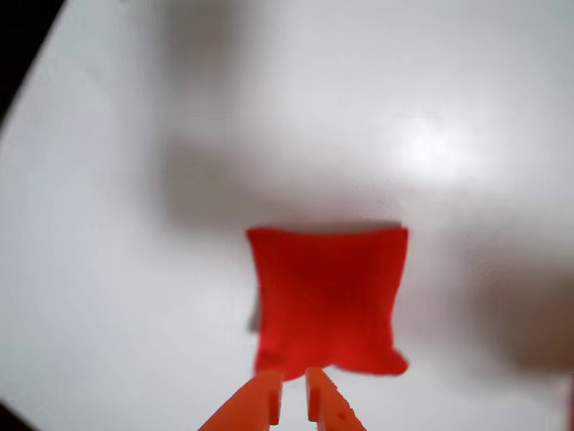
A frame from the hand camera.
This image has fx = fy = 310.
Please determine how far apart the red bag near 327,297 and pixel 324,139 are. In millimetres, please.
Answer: roughly 92 millimetres
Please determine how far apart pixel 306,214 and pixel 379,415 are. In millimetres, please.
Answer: roughly 168 millimetres
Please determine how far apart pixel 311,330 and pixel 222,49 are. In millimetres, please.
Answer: roughly 165 millimetres
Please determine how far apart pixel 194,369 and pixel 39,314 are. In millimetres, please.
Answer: roughly 119 millimetres
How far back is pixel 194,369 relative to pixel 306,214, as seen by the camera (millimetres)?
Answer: roughly 52 millimetres
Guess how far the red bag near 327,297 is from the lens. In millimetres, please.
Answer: roughly 188 millimetres
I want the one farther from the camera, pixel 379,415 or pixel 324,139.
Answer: pixel 379,415
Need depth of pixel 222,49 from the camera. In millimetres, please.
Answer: roughly 152 millimetres
